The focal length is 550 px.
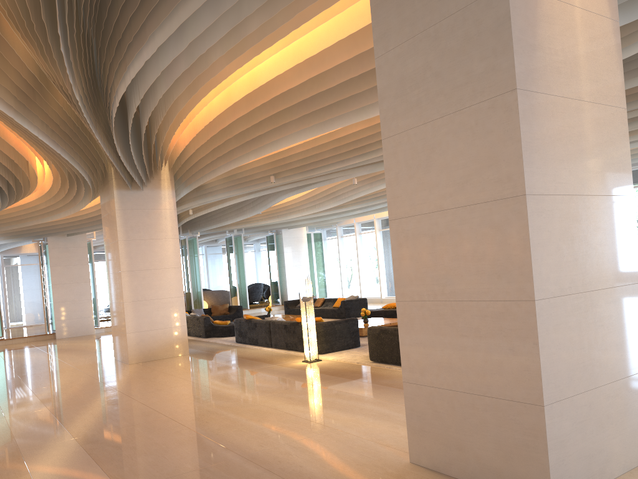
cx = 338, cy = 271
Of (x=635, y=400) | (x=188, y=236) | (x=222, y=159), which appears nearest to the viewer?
(x=635, y=400)

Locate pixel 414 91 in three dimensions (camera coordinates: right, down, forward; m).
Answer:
(0.54, -1.28, 3.95)

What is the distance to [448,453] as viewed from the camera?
392 centimetres

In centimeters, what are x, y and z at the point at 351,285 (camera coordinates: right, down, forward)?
(58, 63, 2486)

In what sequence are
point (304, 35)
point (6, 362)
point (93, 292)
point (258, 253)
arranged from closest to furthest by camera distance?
point (304, 35) < point (6, 362) < point (93, 292) < point (258, 253)

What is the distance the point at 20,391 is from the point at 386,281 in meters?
15.6

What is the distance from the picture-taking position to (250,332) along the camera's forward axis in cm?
1238

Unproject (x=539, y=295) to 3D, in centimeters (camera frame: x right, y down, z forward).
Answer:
(119, 14, 327)

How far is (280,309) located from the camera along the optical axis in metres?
24.4

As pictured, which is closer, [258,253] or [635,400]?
[635,400]

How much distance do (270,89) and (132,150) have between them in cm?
275

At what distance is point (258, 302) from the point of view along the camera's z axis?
28.5m

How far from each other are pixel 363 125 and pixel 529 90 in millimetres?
6055

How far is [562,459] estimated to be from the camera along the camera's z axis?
333 cm

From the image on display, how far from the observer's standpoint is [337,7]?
5.36m

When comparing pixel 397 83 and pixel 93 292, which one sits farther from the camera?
pixel 93 292

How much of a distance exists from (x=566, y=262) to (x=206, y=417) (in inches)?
172

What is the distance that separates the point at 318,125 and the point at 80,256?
1460cm

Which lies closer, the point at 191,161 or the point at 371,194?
the point at 191,161

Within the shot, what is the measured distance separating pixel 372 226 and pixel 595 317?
19.8m

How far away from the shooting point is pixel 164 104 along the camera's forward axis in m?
7.24

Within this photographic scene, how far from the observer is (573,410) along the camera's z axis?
135 inches

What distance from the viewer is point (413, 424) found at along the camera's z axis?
13.8 ft
